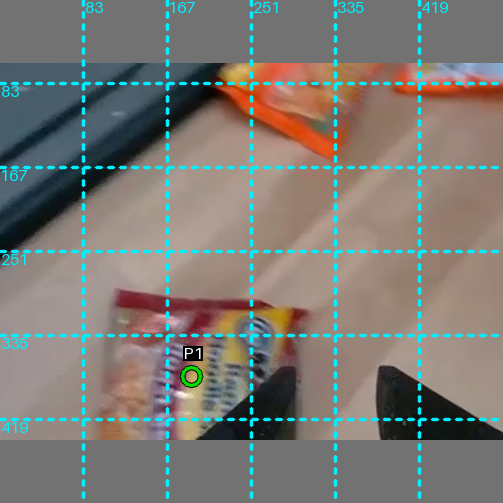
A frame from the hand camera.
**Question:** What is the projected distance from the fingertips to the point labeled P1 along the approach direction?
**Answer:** About 0.087 metres

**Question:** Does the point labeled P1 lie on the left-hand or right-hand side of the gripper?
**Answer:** Left

